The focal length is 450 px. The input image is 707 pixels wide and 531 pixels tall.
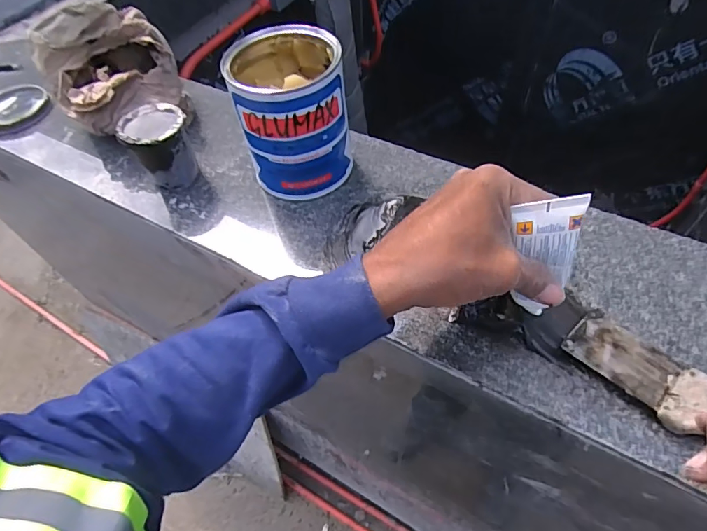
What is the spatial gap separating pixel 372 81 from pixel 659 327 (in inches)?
73.16

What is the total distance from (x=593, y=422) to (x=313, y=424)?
3.899 feet

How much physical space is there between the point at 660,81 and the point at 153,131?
1.52 metres

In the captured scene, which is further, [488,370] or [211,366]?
[488,370]

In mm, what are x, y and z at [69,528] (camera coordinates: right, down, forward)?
(-151, 140, 239)

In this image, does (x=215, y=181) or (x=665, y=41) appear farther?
(x=665, y=41)

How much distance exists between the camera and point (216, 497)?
4.449 ft

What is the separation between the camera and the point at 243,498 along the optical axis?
1.37 m

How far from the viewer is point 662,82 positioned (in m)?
1.36

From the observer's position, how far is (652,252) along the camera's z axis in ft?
1.25

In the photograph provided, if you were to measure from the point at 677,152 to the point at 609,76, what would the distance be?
1.144 ft

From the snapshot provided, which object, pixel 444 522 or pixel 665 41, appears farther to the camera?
pixel 665 41

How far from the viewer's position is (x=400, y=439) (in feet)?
4.64

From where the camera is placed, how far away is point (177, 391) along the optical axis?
0.927ft

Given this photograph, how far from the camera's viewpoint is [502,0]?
146.8cm

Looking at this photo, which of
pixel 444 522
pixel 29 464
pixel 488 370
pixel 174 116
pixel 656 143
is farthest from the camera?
pixel 656 143

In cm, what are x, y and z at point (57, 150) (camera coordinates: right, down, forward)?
(-35.0, -13.5, 53.0)

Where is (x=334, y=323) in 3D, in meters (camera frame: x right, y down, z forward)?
(-0.011, 0.033, 0.256)

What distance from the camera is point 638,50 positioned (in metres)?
1.33

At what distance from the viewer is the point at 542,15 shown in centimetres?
141.8

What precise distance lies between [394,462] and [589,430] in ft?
3.95

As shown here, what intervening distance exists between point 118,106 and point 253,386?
372 mm

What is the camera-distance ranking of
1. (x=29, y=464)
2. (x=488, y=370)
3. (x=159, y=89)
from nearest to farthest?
1. (x=29, y=464)
2. (x=488, y=370)
3. (x=159, y=89)
